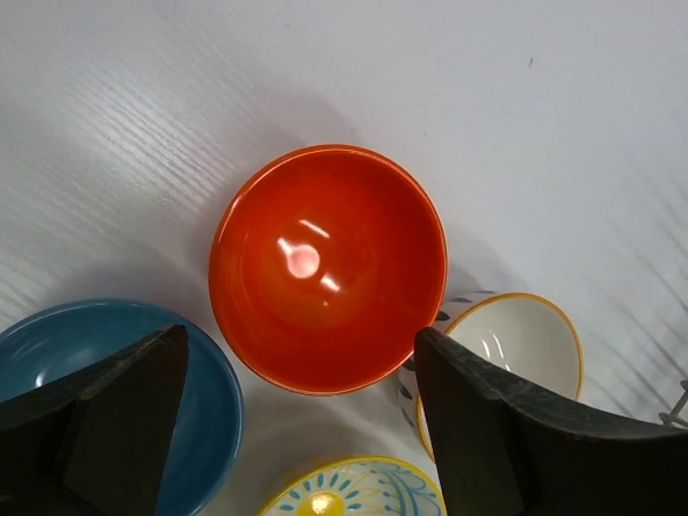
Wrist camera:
Question: Does the orange-red bowl at (328, 267) sit on the left-hand side of the gripper in this picture? Return a boolean.
Answer: false

Question: What is the forward (approach-axis) distance from the jaw tips to the orange-red bowl at (328, 267)? [cm] Digits only.
Answer: 8

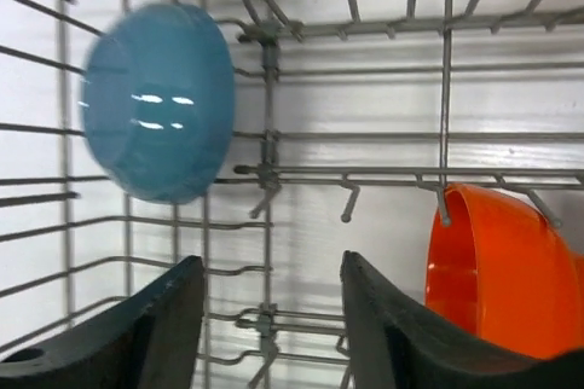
Question: Does the orange-red bowl at (507, 279) sit on the left-hand side of the gripper in this picture? Return a boolean.
Answer: false

Question: What is the forward (approach-axis) distance from the jaw tips to the dish rack at (267, 25)? [cm] Digits only.
Answer: 20

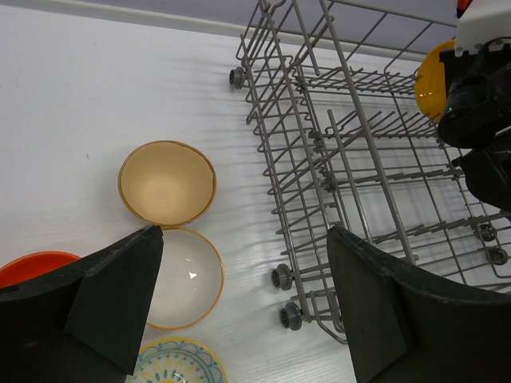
Question: Does the tan bowl at (168, 179) sit on the left-hand side of the gripper in this picture? Return a boolean.
Answer: true

Question: What is the forward (approach-axis) distance from the jaw tips to the white bowl at (188, 287)? [cm] Digits only.
Answer: 8

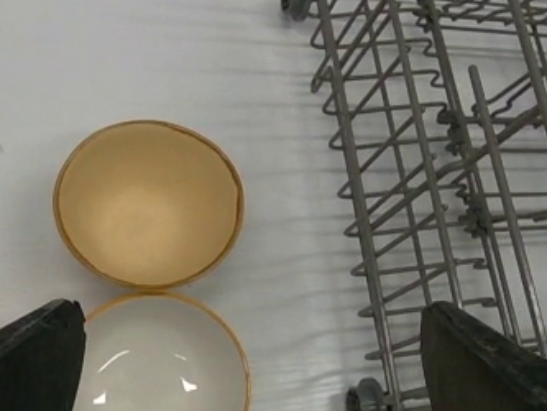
Question: Does the tan bowl at (148, 194) sit on the left-hand side of the gripper in this picture? Return a boolean.
Answer: true

Question: What is the forward (approach-axis) distance from the jaw tips to the white bowl at (163, 395)? [cm] Digits only.
Answer: 10

